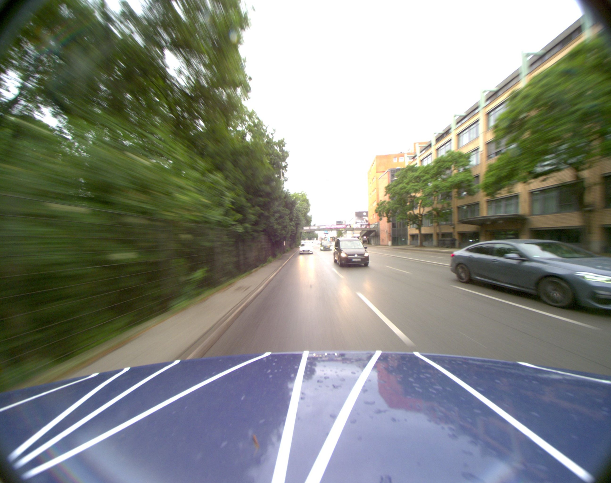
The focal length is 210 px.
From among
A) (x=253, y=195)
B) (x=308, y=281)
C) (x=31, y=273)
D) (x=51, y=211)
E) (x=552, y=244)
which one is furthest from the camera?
(x=552, y=244)

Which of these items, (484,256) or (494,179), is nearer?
(484,256)

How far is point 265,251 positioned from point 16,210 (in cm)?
1152

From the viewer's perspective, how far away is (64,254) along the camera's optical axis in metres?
3.27

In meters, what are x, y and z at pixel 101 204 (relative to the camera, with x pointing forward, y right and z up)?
(3.93, -3.75, 0.72)

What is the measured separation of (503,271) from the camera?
5631mm

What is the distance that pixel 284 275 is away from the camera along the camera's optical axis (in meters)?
11.1

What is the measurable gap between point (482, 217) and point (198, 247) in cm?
3188

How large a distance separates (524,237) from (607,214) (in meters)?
7.01

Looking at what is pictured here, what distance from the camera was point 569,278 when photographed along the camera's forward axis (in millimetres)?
4763

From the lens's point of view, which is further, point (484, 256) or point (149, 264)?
point (484, 256)

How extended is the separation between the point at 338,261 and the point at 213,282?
793cm

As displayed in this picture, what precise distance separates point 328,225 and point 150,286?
190ft

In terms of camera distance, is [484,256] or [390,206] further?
[390,206]

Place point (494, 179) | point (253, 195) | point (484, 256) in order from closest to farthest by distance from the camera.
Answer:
point (484, 256) → point (253, 195) → point (494, 179)

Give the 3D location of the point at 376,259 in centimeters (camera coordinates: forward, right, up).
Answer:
(1787, 580, -128)

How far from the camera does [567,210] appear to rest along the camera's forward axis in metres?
20.9

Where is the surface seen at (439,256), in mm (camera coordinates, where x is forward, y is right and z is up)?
(8521, 5275, -502)

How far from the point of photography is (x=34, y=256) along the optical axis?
3.02 meters

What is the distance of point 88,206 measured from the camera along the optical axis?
3825mm

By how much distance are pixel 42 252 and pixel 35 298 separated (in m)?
0.67

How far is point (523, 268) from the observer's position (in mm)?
5327

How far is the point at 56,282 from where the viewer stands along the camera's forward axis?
10.4ft
